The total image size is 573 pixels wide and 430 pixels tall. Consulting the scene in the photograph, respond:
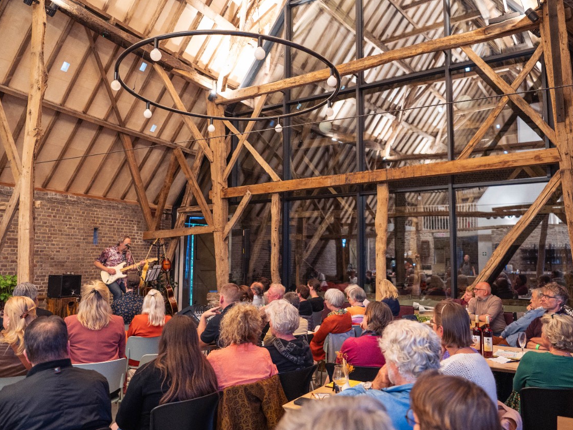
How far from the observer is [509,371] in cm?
398

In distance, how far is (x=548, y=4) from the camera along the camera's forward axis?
7.07m

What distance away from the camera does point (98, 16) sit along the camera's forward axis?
9.07m

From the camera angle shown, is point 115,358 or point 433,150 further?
point 433,150

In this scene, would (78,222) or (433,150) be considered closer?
(433,150)

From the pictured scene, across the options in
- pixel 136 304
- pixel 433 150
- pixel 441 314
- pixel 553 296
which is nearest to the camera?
pixel 441 314

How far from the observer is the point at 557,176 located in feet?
24.2

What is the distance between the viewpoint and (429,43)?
330 inches

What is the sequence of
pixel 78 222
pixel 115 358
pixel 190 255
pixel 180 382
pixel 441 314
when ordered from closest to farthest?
1. pixel 180 382
2. pixel 441 314
3. pixel 115 358
4. pixel 78 222
5. pixel 190 255

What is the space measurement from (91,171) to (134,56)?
276cm

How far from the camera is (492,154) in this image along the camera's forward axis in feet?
27.5

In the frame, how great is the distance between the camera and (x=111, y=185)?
11543 mm

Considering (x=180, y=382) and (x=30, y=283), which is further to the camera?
(x=30, y=283)

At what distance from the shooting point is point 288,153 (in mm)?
10635

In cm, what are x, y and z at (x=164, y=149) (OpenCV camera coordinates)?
(-304, -163, 1204)

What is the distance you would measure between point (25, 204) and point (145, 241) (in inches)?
199

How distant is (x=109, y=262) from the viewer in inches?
411

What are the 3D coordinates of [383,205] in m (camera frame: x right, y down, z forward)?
(1.77, -0.17, 8.81)

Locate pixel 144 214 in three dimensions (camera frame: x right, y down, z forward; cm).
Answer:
(-350, -1, 1199)

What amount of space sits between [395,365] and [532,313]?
3.49 metres

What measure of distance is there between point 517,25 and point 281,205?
5465 millimetres

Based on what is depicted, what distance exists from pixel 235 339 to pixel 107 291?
104 inches

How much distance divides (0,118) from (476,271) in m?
8.55
